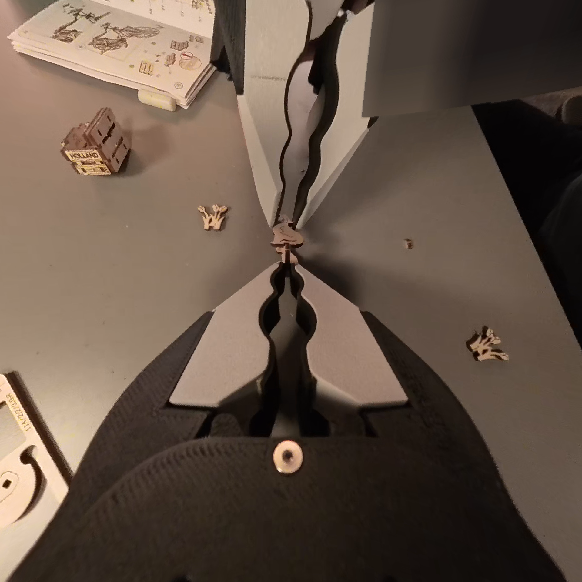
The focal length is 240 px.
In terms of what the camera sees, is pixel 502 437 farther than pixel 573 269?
No

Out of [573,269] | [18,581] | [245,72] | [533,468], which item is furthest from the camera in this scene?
[573,269]

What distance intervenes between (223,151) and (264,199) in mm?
86

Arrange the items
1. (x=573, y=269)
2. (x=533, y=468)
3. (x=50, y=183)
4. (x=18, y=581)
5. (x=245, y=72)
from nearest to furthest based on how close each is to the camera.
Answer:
(x=18, y=581) < (x=245, y=72) < (x=533, y=468) < (x=50, y=183) < (x=573, y=269)

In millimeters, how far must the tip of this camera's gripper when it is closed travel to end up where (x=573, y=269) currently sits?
246

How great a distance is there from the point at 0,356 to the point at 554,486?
12.08 inches

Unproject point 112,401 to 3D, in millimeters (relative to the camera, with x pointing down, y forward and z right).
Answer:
(59, 131, -96)

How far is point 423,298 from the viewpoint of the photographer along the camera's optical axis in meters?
0.159

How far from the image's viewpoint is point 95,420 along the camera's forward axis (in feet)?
0.421

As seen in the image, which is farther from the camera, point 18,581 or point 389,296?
point 389,296

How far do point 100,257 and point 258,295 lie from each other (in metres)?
0.123

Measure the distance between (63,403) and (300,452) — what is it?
148 millimetres

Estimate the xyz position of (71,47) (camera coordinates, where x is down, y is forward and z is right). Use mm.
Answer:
(-203, 203, -183)

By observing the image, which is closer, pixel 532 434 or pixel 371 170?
pixel 532 434

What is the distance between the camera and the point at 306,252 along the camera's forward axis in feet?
0.542

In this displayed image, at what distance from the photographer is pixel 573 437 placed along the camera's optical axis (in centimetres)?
13.6

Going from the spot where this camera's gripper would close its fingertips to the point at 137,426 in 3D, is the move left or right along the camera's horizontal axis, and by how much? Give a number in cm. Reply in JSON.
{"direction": "left", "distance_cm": 3.7}

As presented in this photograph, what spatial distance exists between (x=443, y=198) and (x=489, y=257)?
0.054m

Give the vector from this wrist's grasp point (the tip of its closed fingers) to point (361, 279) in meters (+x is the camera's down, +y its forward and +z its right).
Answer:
(0.007, 0.009, 0.046)

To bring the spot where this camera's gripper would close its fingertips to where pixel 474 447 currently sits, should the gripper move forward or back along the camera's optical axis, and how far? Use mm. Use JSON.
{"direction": "back", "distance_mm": 97}

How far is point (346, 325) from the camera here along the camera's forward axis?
0.090 metres

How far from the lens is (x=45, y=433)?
0.125 metres

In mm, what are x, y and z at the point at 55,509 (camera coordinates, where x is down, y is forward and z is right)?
(104, 116, -112)

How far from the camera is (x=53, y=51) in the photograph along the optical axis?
0.201 m

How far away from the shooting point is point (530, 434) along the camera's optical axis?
0.135m

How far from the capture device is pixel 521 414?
0.138 m

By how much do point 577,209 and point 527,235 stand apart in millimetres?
100
